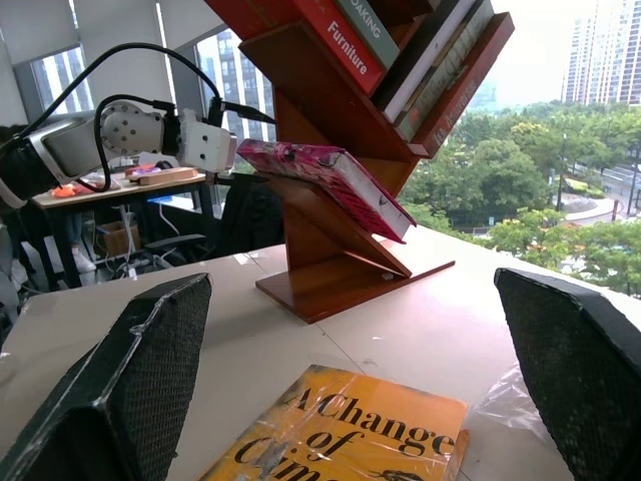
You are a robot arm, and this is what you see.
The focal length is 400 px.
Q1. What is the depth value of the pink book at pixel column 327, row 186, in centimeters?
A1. 44 centimeters

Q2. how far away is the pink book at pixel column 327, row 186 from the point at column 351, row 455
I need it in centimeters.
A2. 27 centimeters

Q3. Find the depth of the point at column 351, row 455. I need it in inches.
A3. 11 inches

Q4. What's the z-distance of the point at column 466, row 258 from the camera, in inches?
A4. 26 inches

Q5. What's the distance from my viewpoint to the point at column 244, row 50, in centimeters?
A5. 52 centimeters

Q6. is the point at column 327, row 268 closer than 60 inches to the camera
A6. Yes

